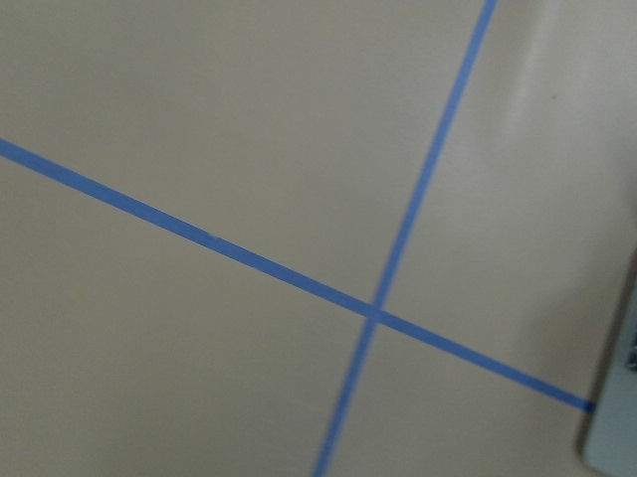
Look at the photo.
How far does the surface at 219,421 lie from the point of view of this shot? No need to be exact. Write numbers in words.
Three hundred sixteen millimetres.
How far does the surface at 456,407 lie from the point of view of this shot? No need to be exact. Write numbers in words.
Three hundred fifty-nine millimetres.
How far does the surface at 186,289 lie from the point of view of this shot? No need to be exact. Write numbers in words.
Three hundred sixteen millimetres.
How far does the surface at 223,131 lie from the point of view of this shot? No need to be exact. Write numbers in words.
Three hundred twenty-nine millimetres.
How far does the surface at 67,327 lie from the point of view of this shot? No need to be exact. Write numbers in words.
Two hundred ninety-seven millimetres.
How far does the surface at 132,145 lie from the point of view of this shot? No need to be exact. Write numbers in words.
Three hundred fourteen millimetres.
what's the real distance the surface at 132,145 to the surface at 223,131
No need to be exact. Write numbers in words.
Sixty-two millimetres.
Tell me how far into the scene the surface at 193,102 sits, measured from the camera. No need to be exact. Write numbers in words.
Three hundred twenty-five millimetres.
